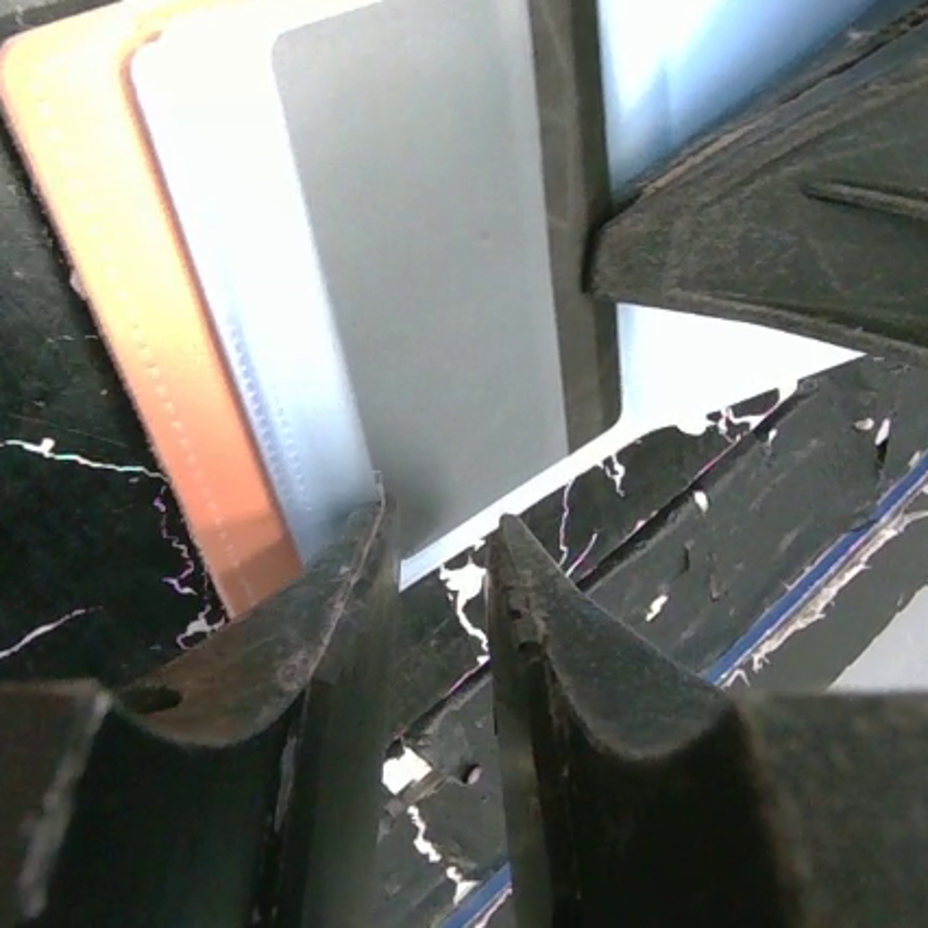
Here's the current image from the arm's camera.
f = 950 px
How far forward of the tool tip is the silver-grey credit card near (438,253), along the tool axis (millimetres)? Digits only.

27

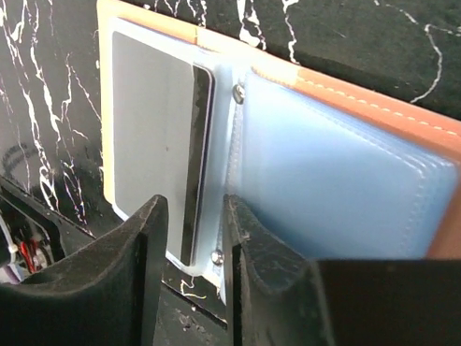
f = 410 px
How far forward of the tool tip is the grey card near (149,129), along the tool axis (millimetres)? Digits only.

28

